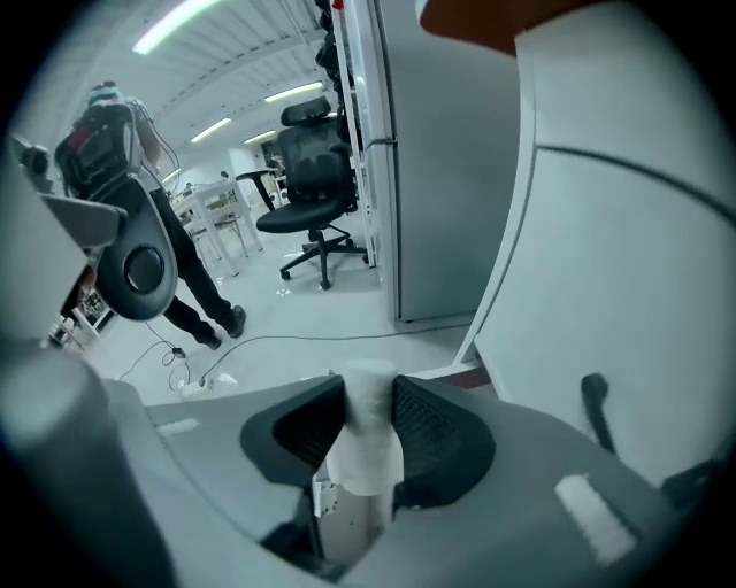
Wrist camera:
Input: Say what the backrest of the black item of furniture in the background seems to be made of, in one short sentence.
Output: It seems to be made of black mesh fabric on a plastic frame.
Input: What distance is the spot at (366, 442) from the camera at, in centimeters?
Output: Approx. 9.7 centimeters
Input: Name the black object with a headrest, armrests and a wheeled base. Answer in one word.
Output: Chair
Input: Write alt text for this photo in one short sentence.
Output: A fisheye view from a gripper shows a bright indoor workspace with a person standing to the left.
